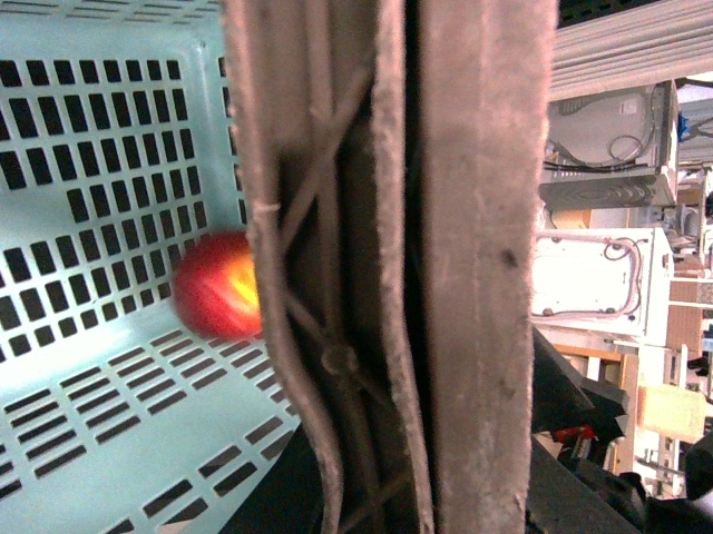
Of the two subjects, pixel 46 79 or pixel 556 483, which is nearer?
pixel 556 483

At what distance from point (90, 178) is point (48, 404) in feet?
0.450

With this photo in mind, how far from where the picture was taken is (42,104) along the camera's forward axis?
24.6 cm

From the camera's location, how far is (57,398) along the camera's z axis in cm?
26.1

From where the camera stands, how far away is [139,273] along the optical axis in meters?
0.305

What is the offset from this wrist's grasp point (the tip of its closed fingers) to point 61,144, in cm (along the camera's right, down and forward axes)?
(-18.1, -9.6, 15.5)

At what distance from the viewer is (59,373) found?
10.90 inches

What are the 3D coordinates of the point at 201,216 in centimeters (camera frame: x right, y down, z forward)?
(-11.5, -4.1, 32.9)

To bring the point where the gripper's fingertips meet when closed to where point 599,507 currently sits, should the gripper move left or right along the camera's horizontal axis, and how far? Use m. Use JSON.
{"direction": "right", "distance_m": 0.023}

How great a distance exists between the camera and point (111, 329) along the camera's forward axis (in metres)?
0.296

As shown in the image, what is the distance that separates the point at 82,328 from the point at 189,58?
0.191 m

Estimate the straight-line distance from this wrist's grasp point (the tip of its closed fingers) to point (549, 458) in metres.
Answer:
0.041

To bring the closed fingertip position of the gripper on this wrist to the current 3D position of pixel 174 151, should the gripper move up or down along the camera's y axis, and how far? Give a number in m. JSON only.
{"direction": "up", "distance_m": 0.104}

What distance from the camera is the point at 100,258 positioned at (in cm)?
28.5

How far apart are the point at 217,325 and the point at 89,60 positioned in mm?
175

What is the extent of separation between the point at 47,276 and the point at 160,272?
6.9cm

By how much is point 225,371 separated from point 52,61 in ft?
0.660

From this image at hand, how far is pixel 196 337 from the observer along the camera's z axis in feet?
1.030

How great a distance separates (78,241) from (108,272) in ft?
0.087

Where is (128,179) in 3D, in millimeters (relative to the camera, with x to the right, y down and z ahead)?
(-148, -60, 288)

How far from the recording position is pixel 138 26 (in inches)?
10.29

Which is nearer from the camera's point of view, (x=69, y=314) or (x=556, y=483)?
(x=556, y=483)

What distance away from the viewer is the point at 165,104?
0.293 meters

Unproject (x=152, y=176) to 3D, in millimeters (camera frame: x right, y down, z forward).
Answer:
(-138, -65, 298)

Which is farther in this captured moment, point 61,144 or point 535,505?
point 61,144
